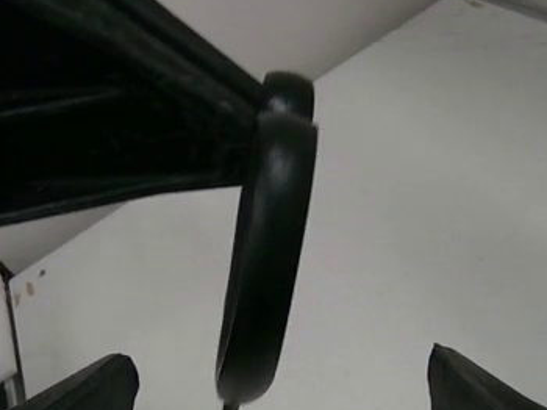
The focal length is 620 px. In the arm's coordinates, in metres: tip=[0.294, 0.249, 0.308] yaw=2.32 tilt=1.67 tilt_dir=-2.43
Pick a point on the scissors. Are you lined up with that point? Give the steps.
Scissors: pixel (266, 257)
Spot straight below the gripper: below the image
Error right in the image ≈ 0.013 m
Error up in the image ≈ -0.011 m, ignoring height (the point only appears above the landing spot because of the viewpoint)
Image right, in the arm's axes = (cos(yaw), sin(yaw)) = (cos(2.32), sin(2.32)) = (-0.681, 0.732)
Image up, in the arm's axes = (-sin(yaw), cos(yaw)) = (-0.732, -0.681)
Move = error right * image right + error up * image up = 0.013 * (-0.681, 0.732) + (-0.011) * (-0.732, -0.681) = (-0.001, 0.017) m
New position = tip + move = (0.294, 0.249) + (-0.001, 0.017) = (0.293, 0.266) m
Length of the move = sqrt((-0.001)^2 + 0.017^2) = 0.017 m
Lined up (within 0.02 m)? 0.017 < 0.02, so yes
